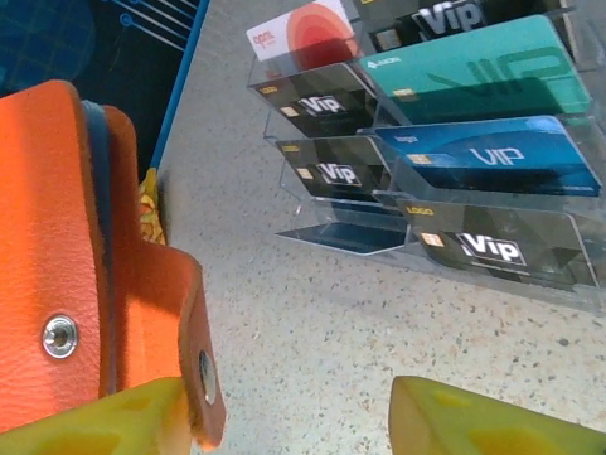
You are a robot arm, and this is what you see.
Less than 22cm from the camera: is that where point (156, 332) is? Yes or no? yes
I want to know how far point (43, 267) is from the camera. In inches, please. 3.9in
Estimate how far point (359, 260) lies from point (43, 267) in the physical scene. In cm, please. 24.6cm
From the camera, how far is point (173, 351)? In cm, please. 9.4cm
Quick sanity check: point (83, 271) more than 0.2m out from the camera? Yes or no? no
